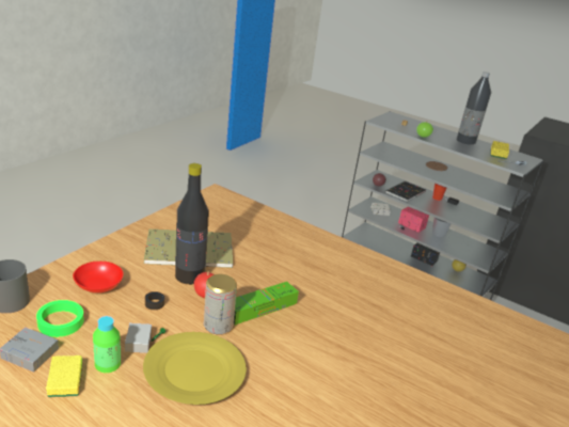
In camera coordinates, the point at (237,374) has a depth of 1.18 m.
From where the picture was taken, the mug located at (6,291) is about 1.24 m away.
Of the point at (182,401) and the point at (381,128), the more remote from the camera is the point at (381,128).
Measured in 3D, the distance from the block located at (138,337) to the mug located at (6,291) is 0.31 m.
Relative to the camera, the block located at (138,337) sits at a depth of 1.22 m.
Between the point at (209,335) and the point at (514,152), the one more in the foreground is the point at (209,335).
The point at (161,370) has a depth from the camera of 1.17 m.
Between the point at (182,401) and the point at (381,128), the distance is 2.03 m.
